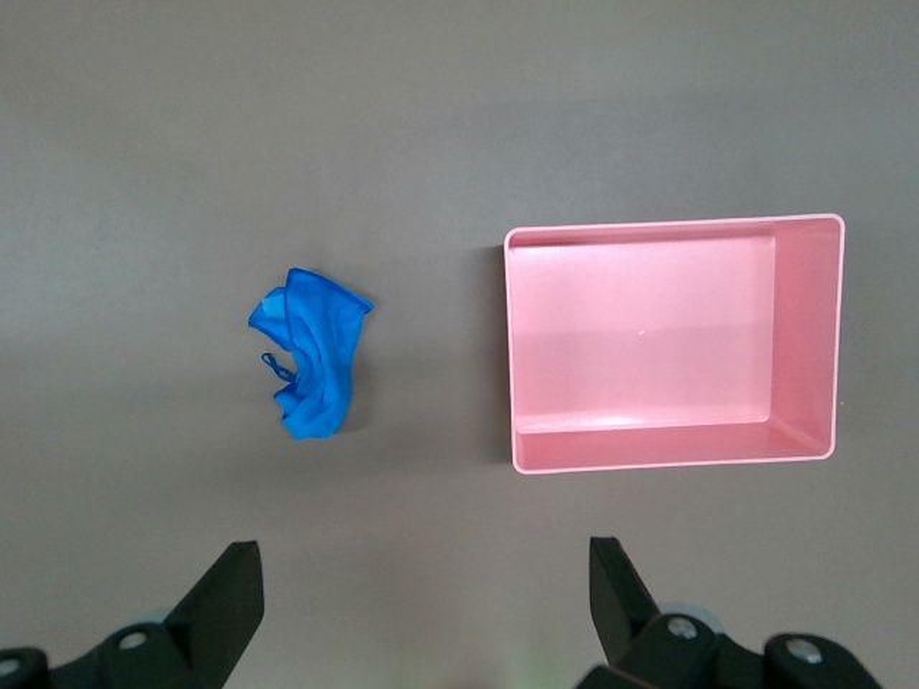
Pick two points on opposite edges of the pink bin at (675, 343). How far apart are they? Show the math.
Actual span ≈ 32.8 cm
Edge pixels: (510, 351), (837, 337)
Span in the image = √((837 − 510)² + (351 − 337)²) = 327 px
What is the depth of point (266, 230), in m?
0.619
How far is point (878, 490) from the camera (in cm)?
65.6
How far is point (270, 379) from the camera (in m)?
0.646
